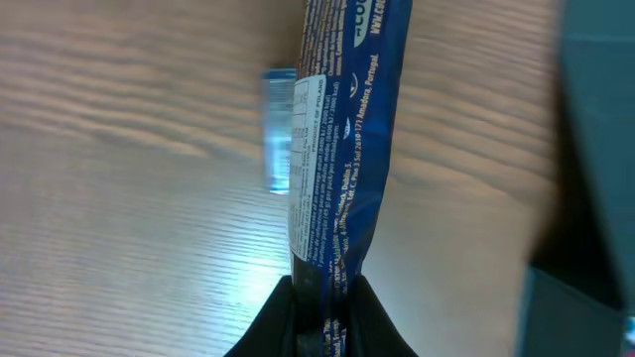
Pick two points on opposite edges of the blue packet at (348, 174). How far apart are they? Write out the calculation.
Physical size ≈ 2.4 cm
Endpoints: (291, 167), (385, 180)
Apparent size = √((385 − 291)² + (180 − 167)²) = 95 px
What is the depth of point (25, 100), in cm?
21.3
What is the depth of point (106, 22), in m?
0.209
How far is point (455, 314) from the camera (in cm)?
24.9
